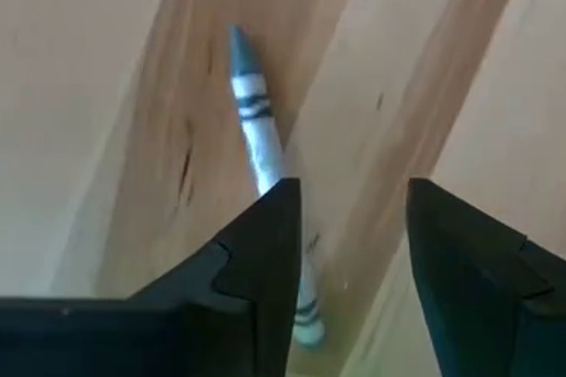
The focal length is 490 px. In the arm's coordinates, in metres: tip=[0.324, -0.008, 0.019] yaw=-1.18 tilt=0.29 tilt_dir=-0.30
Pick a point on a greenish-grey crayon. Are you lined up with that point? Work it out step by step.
Greenish-grey crayon: pixel (256, 125)
Going straight down, the gripper lands at: (331, 171)
Error right in the image: about -0.021 m
Error up in the image: about 0.014 m
Image right, in the arm's axes = (cos(yaw), sin(yaw)) = (cos(-1.18), sin(-1.18)) = (0.381, -0.925)
Image up, in the arm's axes = (-sin(yaw), cos(yaw)) = (0.925, 0.381)
Move = error right * image right + error up * image up = -0.021 * (0.381, -0.925) + 0.014 * (0.925, 0.381) = (0.005, 0.025) m
Target = tip + move = (0.324, -0.008) + (0.005, 0.025) = (0.329, 0.017) m
Length of the move = sqrt(0.005^2 + 0.025^2) = 0.025 m
Lined up (within 0.02 m)? 0.025 >= 0.02, so no
